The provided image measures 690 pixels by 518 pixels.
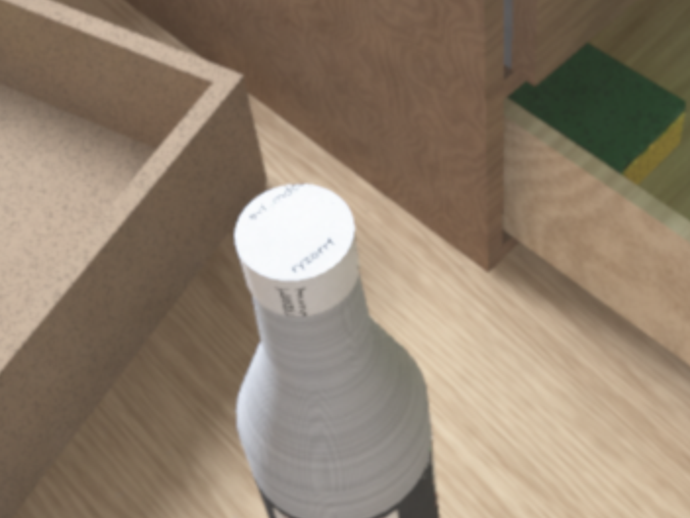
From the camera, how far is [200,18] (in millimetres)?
661

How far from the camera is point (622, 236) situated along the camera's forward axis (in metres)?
0.52

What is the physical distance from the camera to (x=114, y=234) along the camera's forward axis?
0.54 m

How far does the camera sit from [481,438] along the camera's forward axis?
0.55 m

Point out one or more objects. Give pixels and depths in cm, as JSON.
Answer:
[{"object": "bottle", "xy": [336, 426], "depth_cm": 37.9}]
